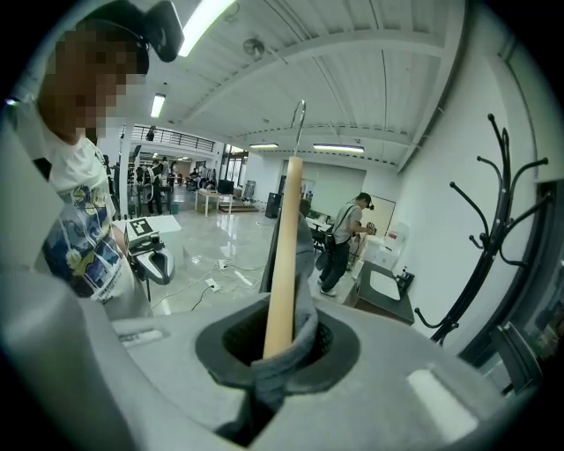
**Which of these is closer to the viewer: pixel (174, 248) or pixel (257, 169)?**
Closer: pixel (174, 248)

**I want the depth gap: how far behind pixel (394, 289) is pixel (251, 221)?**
by 3.55 metres

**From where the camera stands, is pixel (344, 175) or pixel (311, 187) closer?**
I'd say pixel (344, 175).

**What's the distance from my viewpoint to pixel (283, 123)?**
Pixel (283, 123) sits about 2.85 metres away.

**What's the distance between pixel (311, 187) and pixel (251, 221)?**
2.55 metres or so.

